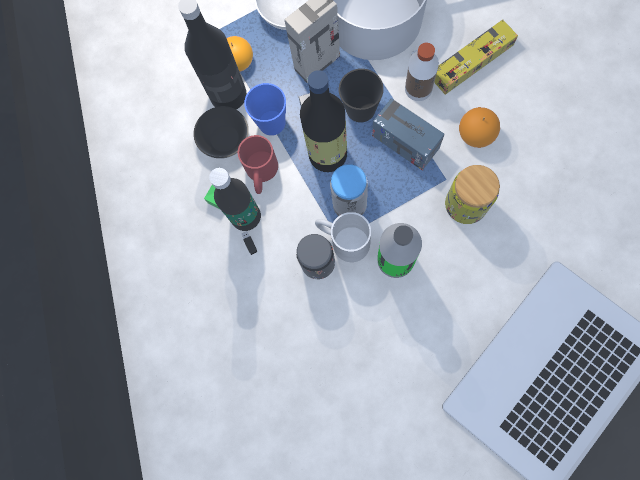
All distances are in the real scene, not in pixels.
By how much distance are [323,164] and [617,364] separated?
631mm

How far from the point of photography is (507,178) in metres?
1.16

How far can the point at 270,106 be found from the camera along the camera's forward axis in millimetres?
1196

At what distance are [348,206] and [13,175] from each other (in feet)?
5.32

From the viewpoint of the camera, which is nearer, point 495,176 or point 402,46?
point 495,176

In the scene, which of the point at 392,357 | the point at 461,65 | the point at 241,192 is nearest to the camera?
the point at 241,192

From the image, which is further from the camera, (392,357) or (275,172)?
(275,172)

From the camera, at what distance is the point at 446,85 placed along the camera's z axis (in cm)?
116.8

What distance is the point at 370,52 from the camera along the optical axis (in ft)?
3.93

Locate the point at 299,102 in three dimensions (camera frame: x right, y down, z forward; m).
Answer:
(-0.041, -0.277, 1.215)

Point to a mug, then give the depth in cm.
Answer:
[348,235], 114.2 cm

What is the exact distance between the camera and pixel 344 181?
1021 millimetres

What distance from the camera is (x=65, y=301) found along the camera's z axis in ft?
3.10

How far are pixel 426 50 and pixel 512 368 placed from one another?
0.58 meters

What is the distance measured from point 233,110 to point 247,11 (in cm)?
24.3

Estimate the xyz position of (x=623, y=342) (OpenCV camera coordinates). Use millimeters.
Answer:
(533, 180, 1061)

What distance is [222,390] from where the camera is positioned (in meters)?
1.10

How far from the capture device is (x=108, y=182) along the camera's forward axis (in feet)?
3.95
